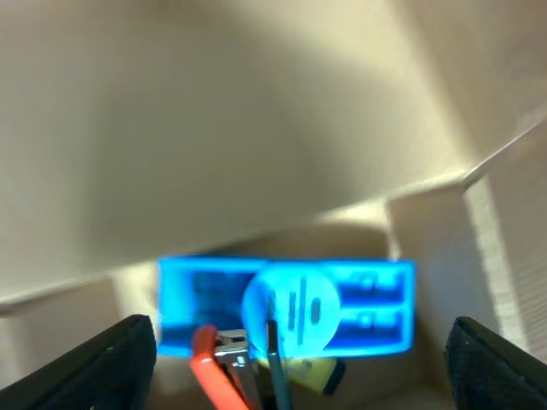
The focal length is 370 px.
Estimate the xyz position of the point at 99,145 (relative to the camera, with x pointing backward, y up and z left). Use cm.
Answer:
(-22.9, 3.6, 10.4)

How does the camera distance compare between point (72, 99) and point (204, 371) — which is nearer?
point (204, 371)

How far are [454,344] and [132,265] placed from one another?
0.621ft

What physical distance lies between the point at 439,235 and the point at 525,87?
0.510 ft

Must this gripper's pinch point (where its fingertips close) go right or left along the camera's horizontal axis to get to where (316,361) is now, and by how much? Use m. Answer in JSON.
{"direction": "right", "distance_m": 0.020}

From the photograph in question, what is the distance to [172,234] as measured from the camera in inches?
9.07

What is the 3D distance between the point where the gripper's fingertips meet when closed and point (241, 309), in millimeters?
101

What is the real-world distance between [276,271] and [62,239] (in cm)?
13.2

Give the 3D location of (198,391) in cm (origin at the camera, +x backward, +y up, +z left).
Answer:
(-22.8, -11.4, 4.5)

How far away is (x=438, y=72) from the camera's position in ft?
0.800

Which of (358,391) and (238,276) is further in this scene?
(358,391)

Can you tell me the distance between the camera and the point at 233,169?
23.4cm

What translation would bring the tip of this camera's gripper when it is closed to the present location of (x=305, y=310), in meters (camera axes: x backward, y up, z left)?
(-0.095, -0.020, -0.012)

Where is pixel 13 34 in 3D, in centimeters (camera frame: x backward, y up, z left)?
(-22.7, 10.0, 15.3)

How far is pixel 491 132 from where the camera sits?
24.6 cm

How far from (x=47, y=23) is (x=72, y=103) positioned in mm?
50

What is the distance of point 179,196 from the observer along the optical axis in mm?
231

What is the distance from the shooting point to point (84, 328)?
0.742 ft

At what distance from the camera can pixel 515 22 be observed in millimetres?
248

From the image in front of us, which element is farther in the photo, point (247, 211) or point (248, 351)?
point (247, 211)

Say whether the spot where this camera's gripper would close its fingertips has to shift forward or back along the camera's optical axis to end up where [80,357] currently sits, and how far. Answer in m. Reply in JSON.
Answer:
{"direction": "back", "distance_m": 0.022}

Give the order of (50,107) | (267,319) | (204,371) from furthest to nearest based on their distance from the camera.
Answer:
1. (50,107)
2. (267,319)
3. (204,371)

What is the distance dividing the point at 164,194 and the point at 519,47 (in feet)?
0.859

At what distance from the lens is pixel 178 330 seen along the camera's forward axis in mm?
198

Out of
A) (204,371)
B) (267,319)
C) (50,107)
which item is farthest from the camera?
(50,107)

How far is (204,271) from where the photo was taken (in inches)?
7.67

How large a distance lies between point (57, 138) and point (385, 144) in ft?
0.665
